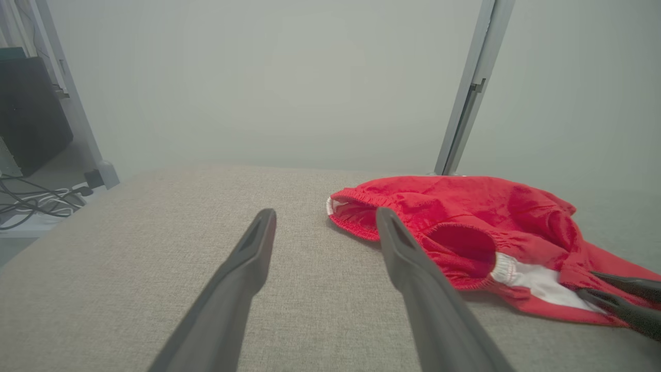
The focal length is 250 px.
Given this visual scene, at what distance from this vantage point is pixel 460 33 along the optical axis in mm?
570

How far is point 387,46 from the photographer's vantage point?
1.908 feet

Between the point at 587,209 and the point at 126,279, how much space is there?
0.566 m

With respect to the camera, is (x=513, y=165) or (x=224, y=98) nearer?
(x=224, y=98)

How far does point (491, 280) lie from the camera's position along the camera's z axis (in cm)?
18.5

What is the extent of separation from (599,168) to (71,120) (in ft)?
7.955

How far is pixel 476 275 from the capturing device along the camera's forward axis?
20.8 cm

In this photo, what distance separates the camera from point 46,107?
1226mm

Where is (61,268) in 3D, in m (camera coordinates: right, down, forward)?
(-0.249, 0.066, 0.225)

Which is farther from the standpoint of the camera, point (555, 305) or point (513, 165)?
point (513, 165)

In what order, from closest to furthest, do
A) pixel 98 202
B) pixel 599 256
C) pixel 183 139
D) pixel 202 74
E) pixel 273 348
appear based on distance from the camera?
pixel 273 348
pixel 599 256
pixel 98 202
pixel 202 74
pixel 183 139

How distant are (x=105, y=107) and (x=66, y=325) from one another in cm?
66.6

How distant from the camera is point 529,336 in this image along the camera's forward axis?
183 mm

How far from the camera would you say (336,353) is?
0.170m

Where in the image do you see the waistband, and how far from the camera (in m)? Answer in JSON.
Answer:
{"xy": [356, 214], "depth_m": 0.269}

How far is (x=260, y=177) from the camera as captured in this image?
1.288 feet

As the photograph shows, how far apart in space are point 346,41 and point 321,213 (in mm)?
468

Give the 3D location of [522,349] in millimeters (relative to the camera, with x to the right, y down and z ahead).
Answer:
(139, 109, 176)
